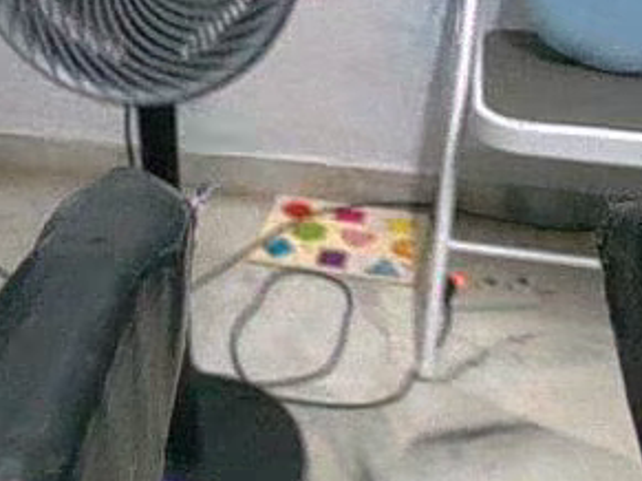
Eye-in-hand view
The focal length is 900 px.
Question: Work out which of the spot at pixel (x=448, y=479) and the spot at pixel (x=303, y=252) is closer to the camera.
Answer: the spot at pixel (x=448, y=479)

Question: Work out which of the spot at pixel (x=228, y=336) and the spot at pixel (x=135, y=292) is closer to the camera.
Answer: the spot at pixel (x=135, y=292)

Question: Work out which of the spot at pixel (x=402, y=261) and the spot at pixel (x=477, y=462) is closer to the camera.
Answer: the spot at pixel (x=477, y=462)

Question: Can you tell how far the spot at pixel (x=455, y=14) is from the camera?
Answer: 4.6 feet

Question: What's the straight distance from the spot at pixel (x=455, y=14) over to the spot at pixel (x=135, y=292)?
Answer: 4.5 feet

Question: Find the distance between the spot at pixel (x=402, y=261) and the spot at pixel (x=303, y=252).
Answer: 0.5 feet

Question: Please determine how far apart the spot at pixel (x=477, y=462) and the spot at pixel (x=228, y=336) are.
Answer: 1.3 feet

